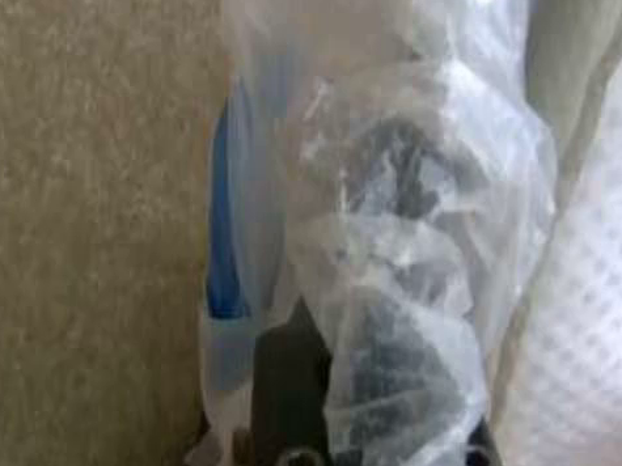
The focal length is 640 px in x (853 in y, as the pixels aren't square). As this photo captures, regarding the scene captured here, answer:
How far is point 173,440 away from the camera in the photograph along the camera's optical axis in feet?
1.094

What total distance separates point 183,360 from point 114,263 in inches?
2.14

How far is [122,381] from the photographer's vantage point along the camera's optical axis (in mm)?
331

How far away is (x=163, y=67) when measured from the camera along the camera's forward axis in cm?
37.2

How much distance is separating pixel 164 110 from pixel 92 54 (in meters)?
0.046

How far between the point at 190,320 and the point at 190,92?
3.93 inches

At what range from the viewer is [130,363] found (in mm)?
334

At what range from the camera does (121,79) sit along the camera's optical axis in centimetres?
36.4

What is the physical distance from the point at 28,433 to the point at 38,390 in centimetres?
1.7

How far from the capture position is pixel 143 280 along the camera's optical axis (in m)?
0.345

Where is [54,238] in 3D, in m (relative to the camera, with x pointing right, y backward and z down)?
(-0.137, -0.336, 0.002)

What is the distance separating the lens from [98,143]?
0.353 m

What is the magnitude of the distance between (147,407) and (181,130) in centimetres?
12.0

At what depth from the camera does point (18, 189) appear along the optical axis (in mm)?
336

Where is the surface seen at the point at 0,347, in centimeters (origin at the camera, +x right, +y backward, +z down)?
(-15.9, -31.7, 4.4)

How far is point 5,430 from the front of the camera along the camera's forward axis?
31.0 cm

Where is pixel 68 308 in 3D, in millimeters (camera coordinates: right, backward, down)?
(-128, -331, 30)

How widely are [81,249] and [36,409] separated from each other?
67mm
